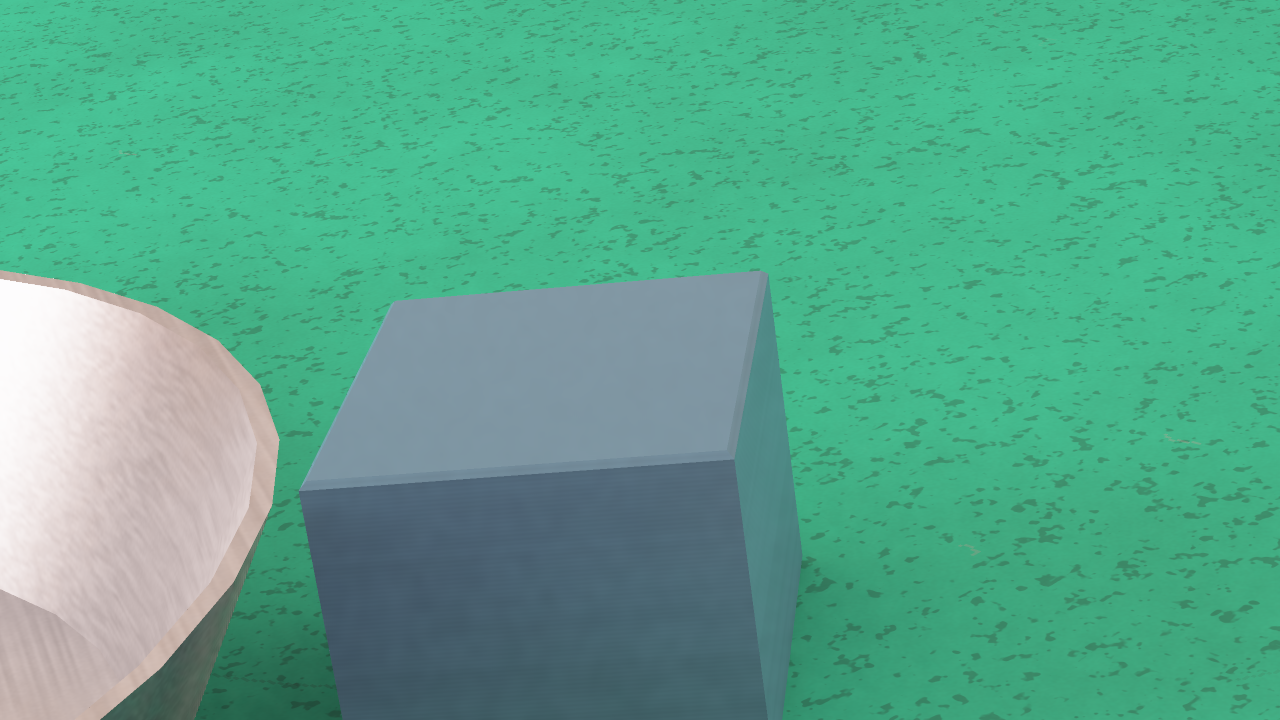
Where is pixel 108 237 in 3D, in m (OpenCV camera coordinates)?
(-0.113, -0.026, 0.616)

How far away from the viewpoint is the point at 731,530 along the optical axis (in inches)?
14.24

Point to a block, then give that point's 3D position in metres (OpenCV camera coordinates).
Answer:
(562,508), at (-0.010, 0.019, 0.363)

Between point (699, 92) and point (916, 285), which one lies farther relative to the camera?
point (699, 92)

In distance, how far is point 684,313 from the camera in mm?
403

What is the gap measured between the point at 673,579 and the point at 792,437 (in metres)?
0.112

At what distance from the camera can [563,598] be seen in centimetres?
36.8

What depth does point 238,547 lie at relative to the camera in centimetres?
35.5

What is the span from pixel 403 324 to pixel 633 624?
0.068m

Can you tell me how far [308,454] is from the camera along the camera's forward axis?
494 millimetres

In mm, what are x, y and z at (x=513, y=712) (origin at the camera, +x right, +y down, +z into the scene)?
(-16, 46, 375)

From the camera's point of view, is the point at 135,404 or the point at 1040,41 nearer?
the point at 135,404

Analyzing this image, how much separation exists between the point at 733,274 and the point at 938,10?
0.961 feet

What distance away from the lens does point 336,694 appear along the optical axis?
413 mm

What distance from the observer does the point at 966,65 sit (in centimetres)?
64.9

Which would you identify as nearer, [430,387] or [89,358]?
[430,387]

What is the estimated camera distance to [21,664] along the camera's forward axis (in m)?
0.425

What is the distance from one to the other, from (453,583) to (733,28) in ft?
1.157
